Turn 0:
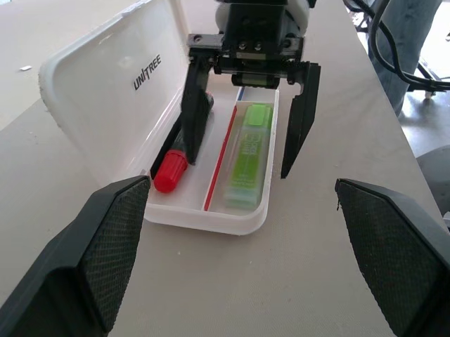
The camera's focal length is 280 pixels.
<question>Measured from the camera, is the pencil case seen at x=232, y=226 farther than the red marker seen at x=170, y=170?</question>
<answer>nope</answer>
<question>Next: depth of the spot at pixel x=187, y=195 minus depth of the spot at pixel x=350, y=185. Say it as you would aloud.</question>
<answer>eleven centimetres</answer>
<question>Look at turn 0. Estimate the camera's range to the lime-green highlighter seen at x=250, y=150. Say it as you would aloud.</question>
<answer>twenty-one centimetres</answer>
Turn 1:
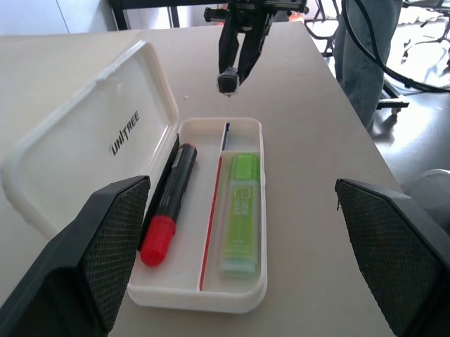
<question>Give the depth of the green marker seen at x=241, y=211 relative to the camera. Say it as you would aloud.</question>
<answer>nineteen centimetres</answer>
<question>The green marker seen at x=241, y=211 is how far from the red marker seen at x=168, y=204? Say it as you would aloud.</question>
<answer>five centimetres</answer>
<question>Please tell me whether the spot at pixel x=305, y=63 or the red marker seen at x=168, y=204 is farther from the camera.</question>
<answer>the spot at pixel x=305, y=63</answer>
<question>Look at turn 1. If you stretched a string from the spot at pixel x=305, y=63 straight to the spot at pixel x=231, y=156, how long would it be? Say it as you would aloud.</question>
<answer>twenty-nine centimetres</answer>
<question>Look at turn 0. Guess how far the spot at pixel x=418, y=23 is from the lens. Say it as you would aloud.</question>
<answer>ninety-three centimetres</answer>
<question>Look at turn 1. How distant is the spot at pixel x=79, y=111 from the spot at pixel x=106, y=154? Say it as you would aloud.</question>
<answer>three centimetres</answer>
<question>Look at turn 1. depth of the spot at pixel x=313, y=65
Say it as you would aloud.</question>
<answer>forty-five centimetres</answer>
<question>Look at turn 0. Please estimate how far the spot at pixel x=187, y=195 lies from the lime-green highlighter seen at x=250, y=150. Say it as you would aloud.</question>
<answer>six centimetres</answer>
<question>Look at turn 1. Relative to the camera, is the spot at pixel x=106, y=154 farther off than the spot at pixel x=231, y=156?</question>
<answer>nope</answer>
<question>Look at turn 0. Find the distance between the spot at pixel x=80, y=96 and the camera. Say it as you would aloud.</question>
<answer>fourteen centimetres</answer>
